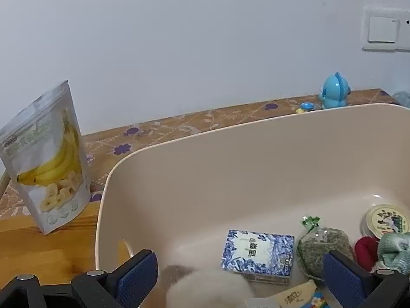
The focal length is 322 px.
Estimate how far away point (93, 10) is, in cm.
41.8
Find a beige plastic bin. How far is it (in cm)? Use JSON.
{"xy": [243, 155], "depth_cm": 29.0}
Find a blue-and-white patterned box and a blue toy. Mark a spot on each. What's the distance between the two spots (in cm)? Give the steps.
Blue-and-white patterned box: pixel (258, 252), depth ~ 28.4 cm
Blue toy: pixel (335, 92), depth ~ 50.6 cm
Difference in the image plane ~ 25.2 cm
Depth difference = 50.6 - 28.4 = 22.2 cm
Distance = sqrt(difference in the image plane**2 + depth difference**2) = sqrt(25.2**2 + 22.2**2) = 33.6 cm
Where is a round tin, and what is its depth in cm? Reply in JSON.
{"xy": [389, 221], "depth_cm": 30.2}
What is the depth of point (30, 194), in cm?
31.1
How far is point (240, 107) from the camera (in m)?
0.572
